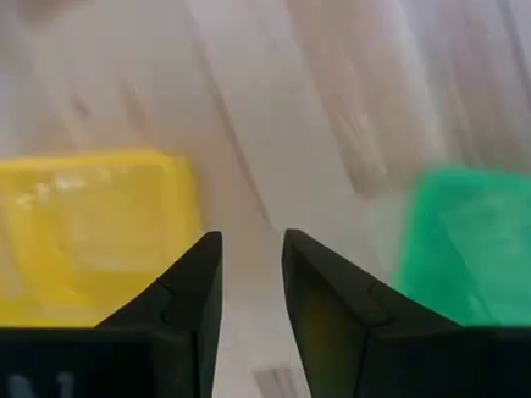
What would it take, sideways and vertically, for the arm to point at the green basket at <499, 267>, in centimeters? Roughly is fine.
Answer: Right: 12 centimetres; down: 5 centimetres.
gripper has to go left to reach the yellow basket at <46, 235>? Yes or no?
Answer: Yes.
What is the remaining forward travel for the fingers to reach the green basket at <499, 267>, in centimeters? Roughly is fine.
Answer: ~6 centimetres.
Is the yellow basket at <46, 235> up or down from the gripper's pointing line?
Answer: Down.
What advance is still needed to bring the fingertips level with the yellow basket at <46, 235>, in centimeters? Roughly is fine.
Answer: ~13 centimetres.
